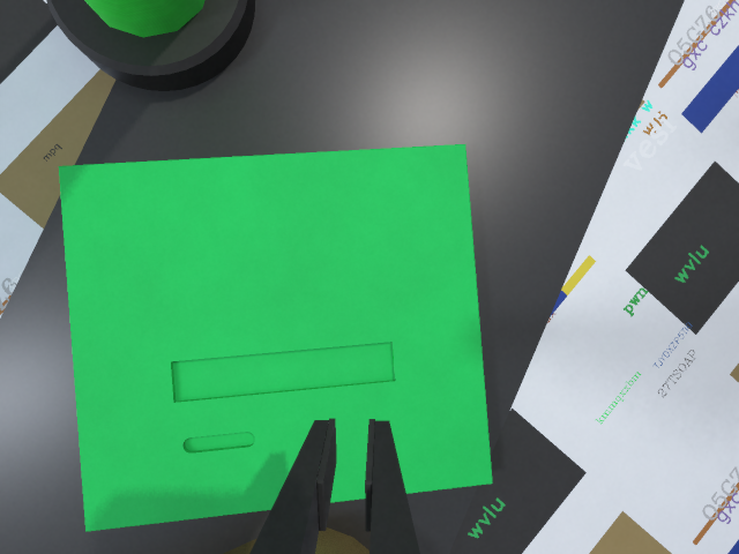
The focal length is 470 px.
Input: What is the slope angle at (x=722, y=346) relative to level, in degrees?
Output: 0°.
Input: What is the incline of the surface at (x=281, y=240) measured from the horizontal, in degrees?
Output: 0°.
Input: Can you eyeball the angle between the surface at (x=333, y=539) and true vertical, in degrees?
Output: 0°.
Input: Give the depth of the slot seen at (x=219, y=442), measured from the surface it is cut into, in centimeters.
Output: 0.3 cm.
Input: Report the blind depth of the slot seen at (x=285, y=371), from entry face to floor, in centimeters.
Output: 0.3 cm.
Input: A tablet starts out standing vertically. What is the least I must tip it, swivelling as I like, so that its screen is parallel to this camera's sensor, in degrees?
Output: 85°.
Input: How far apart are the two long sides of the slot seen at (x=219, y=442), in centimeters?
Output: 0.7 cm.
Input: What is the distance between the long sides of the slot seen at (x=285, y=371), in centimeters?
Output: 1.9 cm.
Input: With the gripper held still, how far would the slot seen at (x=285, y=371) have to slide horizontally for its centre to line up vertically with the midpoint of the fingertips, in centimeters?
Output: 2.8 cm.
